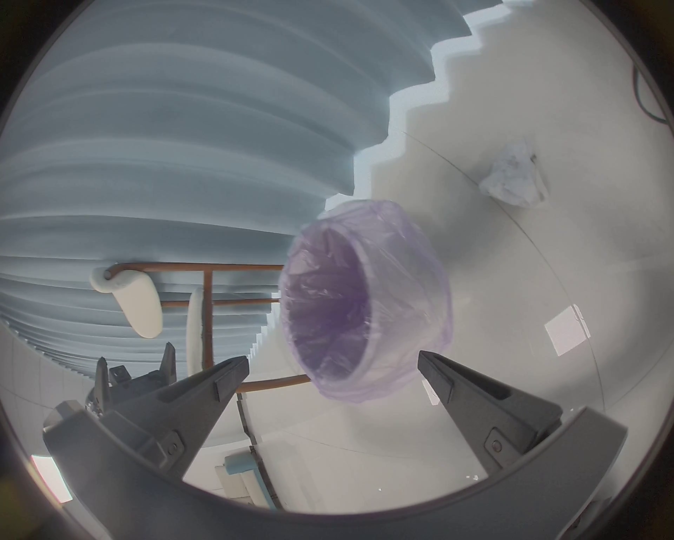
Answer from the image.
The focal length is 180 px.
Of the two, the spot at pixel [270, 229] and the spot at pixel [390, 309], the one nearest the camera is the spot at pixel [390, 309].
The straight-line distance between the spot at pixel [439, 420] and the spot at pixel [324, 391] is 31.0cm.
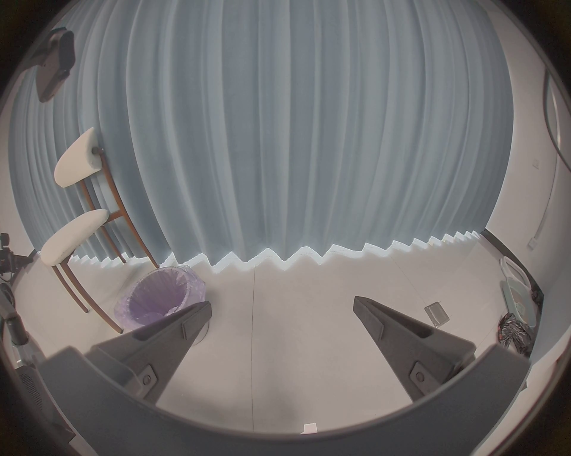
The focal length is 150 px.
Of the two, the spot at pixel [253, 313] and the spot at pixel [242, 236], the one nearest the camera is the spot at pixel [253, 313].
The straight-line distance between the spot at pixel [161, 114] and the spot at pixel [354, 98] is 73.2cm.
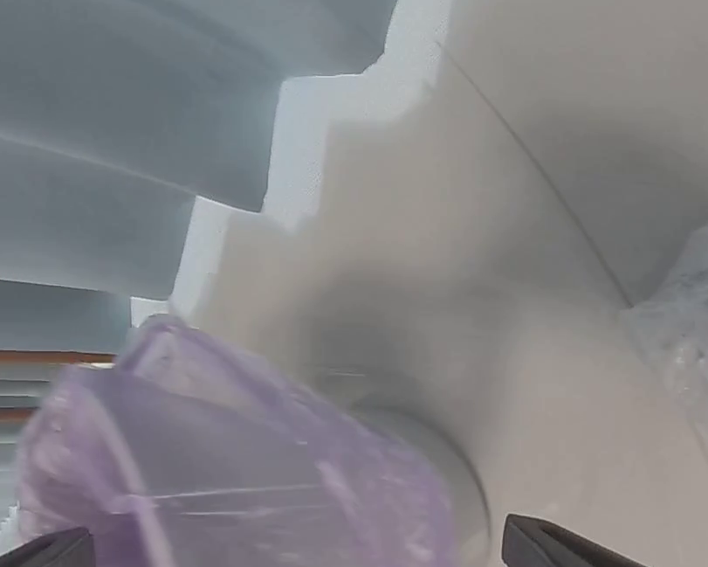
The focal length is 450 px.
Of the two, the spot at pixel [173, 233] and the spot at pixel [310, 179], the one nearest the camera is the spot at pixel [310, 179].
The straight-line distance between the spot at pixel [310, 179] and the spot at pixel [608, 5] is 29.5cm.
